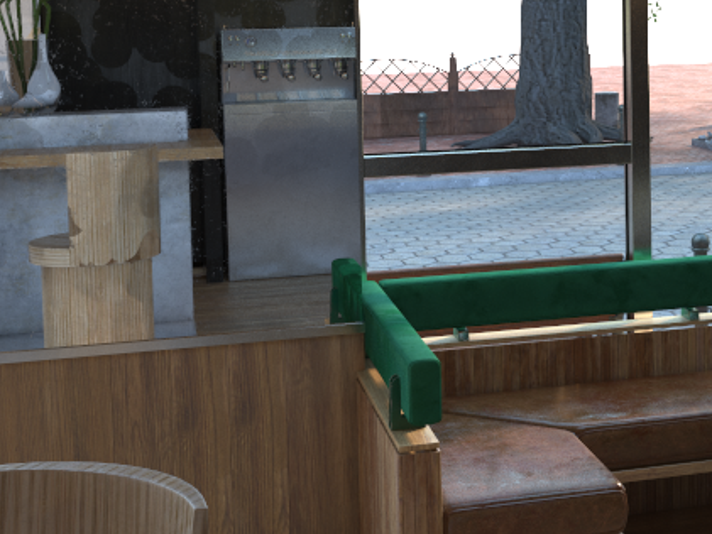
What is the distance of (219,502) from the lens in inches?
181

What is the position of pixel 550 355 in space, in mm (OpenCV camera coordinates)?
(630, 292, 4924)

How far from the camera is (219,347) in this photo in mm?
4525

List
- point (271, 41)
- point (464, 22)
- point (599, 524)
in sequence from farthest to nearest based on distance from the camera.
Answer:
1. point (464, 22)
2. point (271, 41)
3. point (599, 524)

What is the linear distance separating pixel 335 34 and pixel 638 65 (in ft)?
3.69

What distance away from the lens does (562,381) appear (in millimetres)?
4945

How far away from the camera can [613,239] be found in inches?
200

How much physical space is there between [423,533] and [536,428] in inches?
28.0

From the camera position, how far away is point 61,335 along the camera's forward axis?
4.46 m

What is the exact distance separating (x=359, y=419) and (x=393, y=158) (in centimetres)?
86

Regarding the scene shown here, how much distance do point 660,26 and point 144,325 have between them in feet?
6.36

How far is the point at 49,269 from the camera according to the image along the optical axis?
442 cm

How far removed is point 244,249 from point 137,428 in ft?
1.90

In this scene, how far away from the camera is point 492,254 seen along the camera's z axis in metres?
5.04

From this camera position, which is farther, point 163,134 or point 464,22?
point 464,22

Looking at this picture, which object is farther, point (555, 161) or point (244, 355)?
point (555, 161)

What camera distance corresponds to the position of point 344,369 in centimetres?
458

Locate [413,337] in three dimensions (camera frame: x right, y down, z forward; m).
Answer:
(0.15, 0.18, 4.05)

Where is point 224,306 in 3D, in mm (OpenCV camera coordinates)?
(-368, 108, 4507)

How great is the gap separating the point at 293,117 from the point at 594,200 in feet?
3.87

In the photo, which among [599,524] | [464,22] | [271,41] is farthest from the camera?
[464,22]

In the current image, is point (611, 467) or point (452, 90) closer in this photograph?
point (611, 467)

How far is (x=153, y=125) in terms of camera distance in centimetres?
439
